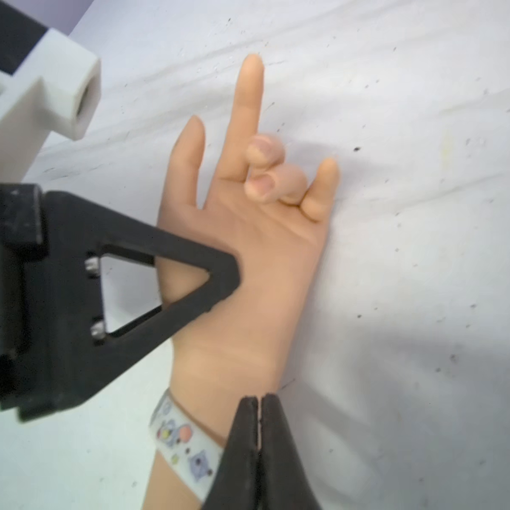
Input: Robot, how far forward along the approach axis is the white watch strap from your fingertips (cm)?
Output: Estimated 0.5 centimetres.
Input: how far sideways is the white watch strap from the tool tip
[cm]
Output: 2.7 centimetres to the left, approximately.
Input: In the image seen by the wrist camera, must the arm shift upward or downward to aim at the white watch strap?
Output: Move the hand down.
